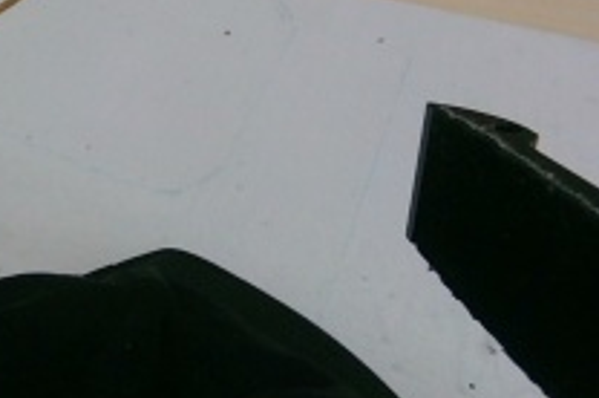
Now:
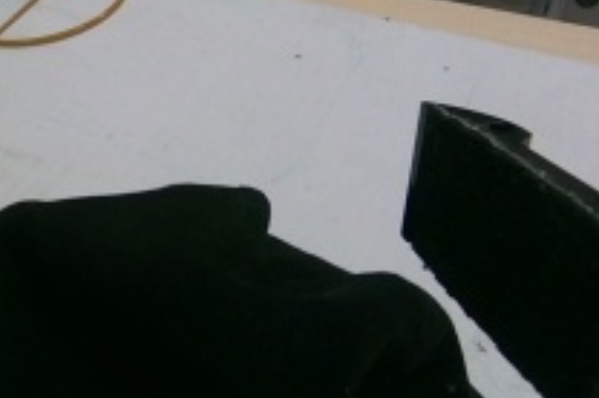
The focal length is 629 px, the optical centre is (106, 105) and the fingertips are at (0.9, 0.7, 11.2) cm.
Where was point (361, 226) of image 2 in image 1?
[293, 228]
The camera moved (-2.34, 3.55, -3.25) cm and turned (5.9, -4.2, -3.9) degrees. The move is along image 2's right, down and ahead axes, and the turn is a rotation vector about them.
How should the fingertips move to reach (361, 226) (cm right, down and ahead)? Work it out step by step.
Same point in image 1: (293, 228)
Lens distortion: small
Corrected for the turn = (293, 228) rotated by (-5.9, 4.2, 3.9) degrees = (339, 316)
Shift in y = 316 - 226 = 90 px
Pixels from centre = 316 - 105 = 211 px
Depth = (focal length * move down - pixels from centre * move ahead) / shift = (629 * 3.55 - 211 * (-3.25)) / 90 = (2232.95 - (-685.75)) / 90 = 2918.7 / 90 = 32.4 cm
Right of the camera = (x - centre x) * depth / focal length = (361 - 106) * 32.4 / 629 = 13.1 cm
Down from the camera = (y - centre y) * depth / focal length = (226 - 105) * 32.4 / 629 = 6.2 cm
From the fingertips = (right, down, depth) - fingertips = (13.1, 6.2, 32.4) - (0.9, 0.7, 11.2) = (12.2, 5.5, 21.2) cm
If I closed now, would that point be between the fingertips? no
